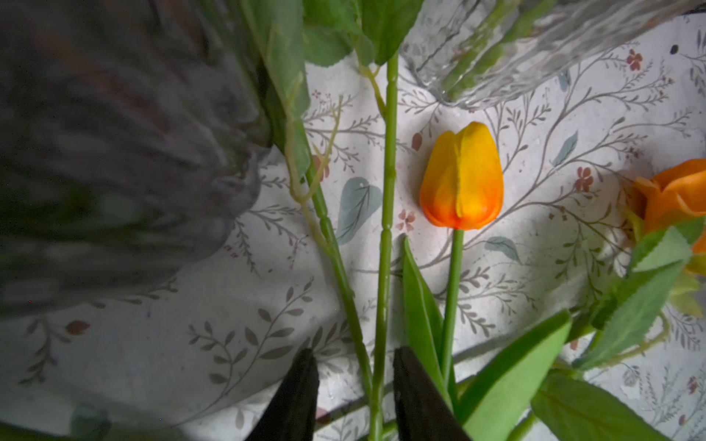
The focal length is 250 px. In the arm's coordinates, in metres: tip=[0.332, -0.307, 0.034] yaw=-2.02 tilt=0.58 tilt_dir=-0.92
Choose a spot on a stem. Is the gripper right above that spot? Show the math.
Stem: at (391, 109)
Where the gripper would land: (341, 339)
Offset right in the picture ≈ 0.020 m
Offset up in the picture ≈ 0.097 m
Picture right, in the arm's axes = (cos(yaw), sin(yaw)) = (cos(-2.02), sin(-2.02)) = (-0.434, -0.901)
Picture up, in the arm's axes = (-sin(yaw), cos(yaw)) = (0.901, -0.434)
Move = offset right · picture right + offset up · picture up = 0.020 · (-0.434, -0.901) + 0.097 · (0.901, -0.434) = (0.079, -0.060) m
Goal = tip + move = (0.332, -0.307) + (0.079, -0.060) = (0.411, -0.367) m
Distance to move = √(0.079² + (-0.060)²) = 0.099 m
Lined up (within 0.02 m)? 0.099 ≥ 0.02, so no
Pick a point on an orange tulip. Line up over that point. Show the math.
Orange tulip: at (462, 184)
Where the gripper would land: (341, 339)
Offset right in the picture ≈ 0.042 m
Offset up in the picture ≈ 0.063 m
Picture right, in the arm's axes = (cos(yaw), sin(yaw)) = (cos(-2.02), sin(-2.02)) = (-0.434, -0.901)
Picture up, in the arm's axes = (-sin(yaw), cos(yaw)) = (0.901, -0.434)
Move = offset right · picture right + offset up · picture up = 0.042 · (-0.434, -0.901) + 0.063 · (0.901, -0.434) = (0.039, -0.065) m
Goal = tip + move = (0.332, -0.307) + (0.039, -0.065) = (0.371, -0.372) m
Distance to move = √(0.039² + (-0.065)²) = 0.076 m
Lined up to begin with (within 0.02 m)? 0.076 ≥ 0.02, so no
